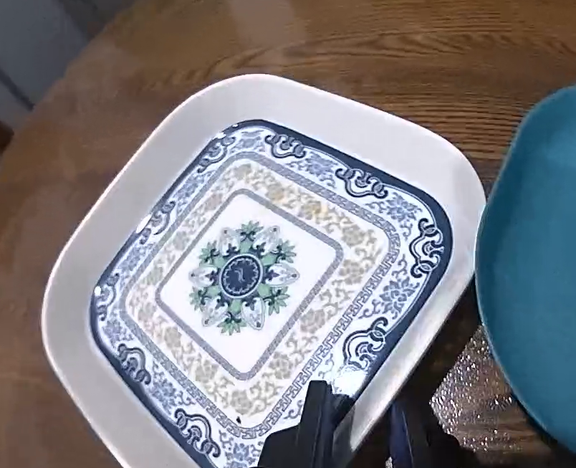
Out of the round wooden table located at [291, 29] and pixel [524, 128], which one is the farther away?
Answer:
The round wooden table located at [291, 29].
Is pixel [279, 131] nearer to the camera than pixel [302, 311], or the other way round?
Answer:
Pixel [302, 311].
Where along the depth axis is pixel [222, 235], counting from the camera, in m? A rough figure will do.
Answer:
0.17 metres.
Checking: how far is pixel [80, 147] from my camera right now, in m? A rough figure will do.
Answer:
0.26 metres.
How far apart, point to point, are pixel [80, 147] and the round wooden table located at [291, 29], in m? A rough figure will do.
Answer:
0.15 metres.
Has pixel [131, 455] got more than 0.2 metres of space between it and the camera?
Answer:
No.
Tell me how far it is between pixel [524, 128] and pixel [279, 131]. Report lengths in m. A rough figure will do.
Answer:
0.10 metres.
